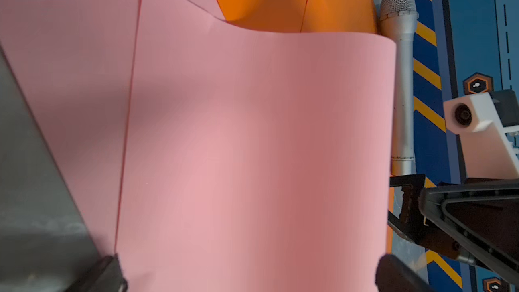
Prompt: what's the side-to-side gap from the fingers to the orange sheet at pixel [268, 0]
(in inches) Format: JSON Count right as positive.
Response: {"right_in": 0.5}

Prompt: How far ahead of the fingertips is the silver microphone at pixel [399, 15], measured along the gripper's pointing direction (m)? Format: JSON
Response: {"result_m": 0.310}

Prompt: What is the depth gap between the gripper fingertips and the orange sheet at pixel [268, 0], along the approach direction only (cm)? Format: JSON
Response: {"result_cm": 12.9}

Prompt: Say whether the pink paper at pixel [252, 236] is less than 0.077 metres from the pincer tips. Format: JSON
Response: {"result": true}

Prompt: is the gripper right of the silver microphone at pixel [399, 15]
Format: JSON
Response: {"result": false}

